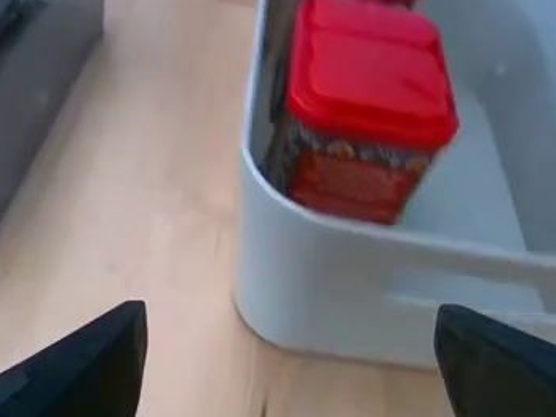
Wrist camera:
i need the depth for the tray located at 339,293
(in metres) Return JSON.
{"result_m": 0.147}
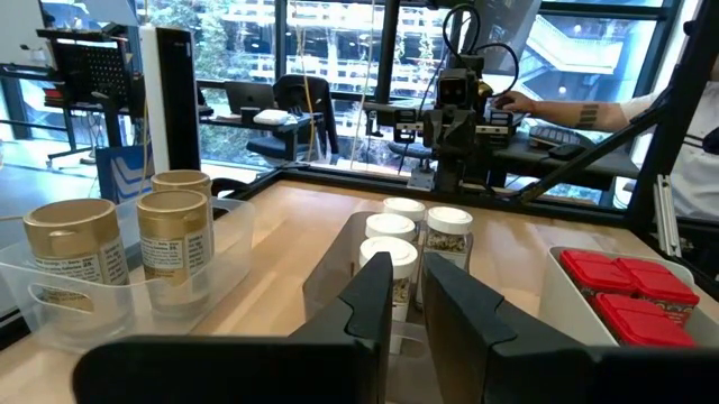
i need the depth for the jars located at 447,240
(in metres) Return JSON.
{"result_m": 0.352}
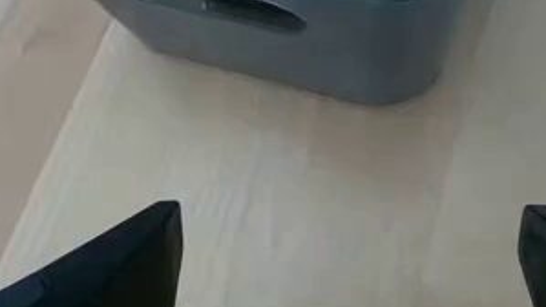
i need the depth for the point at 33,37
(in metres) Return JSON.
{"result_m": 0.241}
